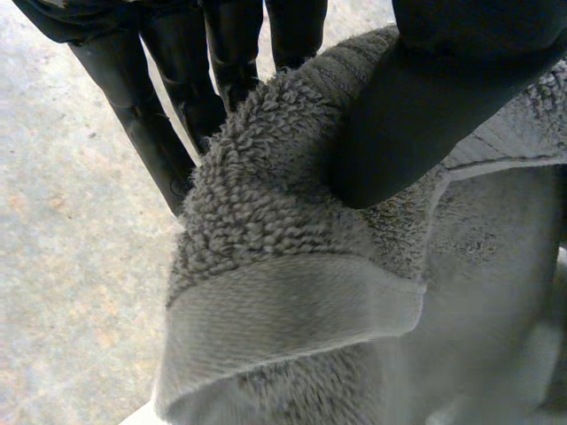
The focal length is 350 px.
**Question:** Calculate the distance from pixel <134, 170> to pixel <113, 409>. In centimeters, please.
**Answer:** ~45.3 cm

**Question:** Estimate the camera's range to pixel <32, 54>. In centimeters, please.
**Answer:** ~62.8 cm

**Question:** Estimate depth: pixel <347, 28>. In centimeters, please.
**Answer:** ~86.5 cm

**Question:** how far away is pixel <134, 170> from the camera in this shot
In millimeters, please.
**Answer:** ~678 mm

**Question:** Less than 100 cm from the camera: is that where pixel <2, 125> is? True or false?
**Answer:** true

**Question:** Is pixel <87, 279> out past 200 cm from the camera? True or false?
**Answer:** false

